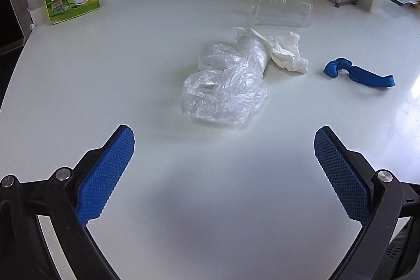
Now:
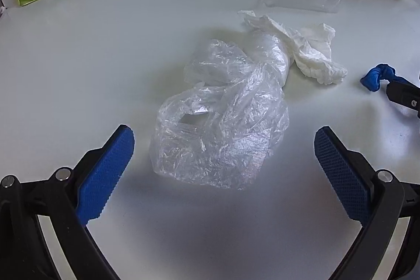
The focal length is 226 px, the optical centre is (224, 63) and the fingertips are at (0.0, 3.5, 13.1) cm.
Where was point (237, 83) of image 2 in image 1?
[232, 67]
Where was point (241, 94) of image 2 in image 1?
[234, 73]
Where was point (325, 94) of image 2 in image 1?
[295, 79]
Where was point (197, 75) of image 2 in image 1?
[205, 65]
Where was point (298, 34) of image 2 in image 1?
[271, 38]
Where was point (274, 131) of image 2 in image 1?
[256, 96]
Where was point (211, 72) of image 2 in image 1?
[215, 61]
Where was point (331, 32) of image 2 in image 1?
[296, 37]
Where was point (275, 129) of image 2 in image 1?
[257, 95]
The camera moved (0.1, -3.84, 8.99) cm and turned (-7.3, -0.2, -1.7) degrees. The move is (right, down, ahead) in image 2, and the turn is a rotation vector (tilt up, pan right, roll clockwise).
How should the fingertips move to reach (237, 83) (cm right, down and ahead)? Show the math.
Same point in image 1: (232, 67)
Lens distortion: small
With the camera's turn undone = (232, 67) rotated by (7.3, 0.2, 1.7) degrees = (233, 38)
Parallax in y = 38 - 83 = -45 px
Pixels from centre = 38 - 63 = -25 px
Depth = (focal length · move down - pixels from centre · move ahead) / parallax = (226 · (-3.84) - (-25) · 8.99) / (-45) = (-867.84 - (-224.75)) / (-45) = -643.09 / (-45) = 14.3 cm
Right of the camera = (x - centre x) · depth / focal length = (237 - 224) · 14.3 / 226 = 0.8 cm
Down from the camera = (y - centre y) · depth / focal length = (83 - 63) · 14.3 / 226 = 1.3 cm
Offset = (right, down, depth) - fingertips = (0.8, 1.3, 14.3) - (0.0, 3.5, 13.1) = (0.8, -2.2, 1.2) cm
Is that point where the fingertips would close? no
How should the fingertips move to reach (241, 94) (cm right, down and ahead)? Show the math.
Same point in image 1: (234, 73)
Lens distortion: small
With the camera's turn undone = (234, 73) rotated by (7.3, 0.2, 1.7) degrees = (235, 44)
Parallax in y = 44 - 94 = -50 px
Pixels from centre = 44 - 63 = -19 px
Depth = (focal length · move down - pixels from centre · move ahead) / parallax = (226 · (-3.84) - (-19) · 8.99) / (-50) = (-867.84 - (-170.81)) / (-50) = -697.03 / (-50) = 13.9 cm
Right of the camera = (x - centre x) · depth / focal length = (241 - 224) · 13.9 / 226 = 1.0 cm
Down from the camera = (y - centre y) · depth / focal length = (94 - 63) · 13.9 / 226 = 1.9 cm
Offset = (right, down, depth) - fingertips = (1.0, 1.9, 13.9) - (0.0, 3.5, 13.1) = (1.0, -1.6, 0.8) cm
Is that point where the fingertips would close? maybe
